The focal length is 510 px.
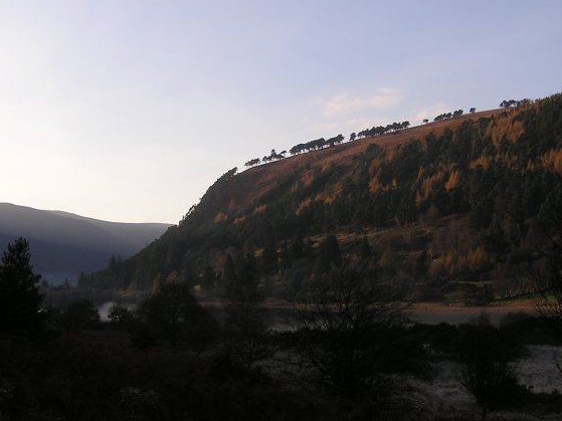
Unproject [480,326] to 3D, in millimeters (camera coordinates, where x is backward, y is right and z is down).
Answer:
(-24568, 9453, 5504)

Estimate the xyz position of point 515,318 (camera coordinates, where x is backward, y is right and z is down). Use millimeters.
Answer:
(-57389, 25907, 11927)

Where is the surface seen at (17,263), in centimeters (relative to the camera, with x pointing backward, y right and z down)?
(-2882, -1530, 310)

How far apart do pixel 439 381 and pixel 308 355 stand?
1661 cm

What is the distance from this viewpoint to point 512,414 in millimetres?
24352

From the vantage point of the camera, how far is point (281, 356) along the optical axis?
43020mm

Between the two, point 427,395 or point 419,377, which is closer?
point 427,395

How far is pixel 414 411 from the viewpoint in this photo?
2221cm

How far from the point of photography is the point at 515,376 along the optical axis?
2372 centimetres

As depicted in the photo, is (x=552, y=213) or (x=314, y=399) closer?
(x=552, y=213)

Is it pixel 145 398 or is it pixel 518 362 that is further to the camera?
pixel 518 362

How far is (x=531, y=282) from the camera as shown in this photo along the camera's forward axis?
12.5 meters

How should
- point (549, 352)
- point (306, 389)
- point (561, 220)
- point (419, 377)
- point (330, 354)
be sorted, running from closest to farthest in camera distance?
1. point (561, 220)
2. point (330, 354)
3. point (306, 389)
4. point (419, 377)
5. point (549, 352)

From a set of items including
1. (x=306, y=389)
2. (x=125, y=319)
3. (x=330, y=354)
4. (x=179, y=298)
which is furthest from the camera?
(x=125, y=319)

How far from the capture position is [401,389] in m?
23.2

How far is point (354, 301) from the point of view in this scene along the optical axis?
21.9 meters

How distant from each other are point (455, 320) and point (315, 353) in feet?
202

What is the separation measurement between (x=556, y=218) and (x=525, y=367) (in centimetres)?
3278

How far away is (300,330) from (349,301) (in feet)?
26.9

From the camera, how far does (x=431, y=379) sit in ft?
114

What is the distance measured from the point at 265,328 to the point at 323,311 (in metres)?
36.0

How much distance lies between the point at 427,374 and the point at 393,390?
13.3 m

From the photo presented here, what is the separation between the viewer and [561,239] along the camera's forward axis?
9934 millimetres
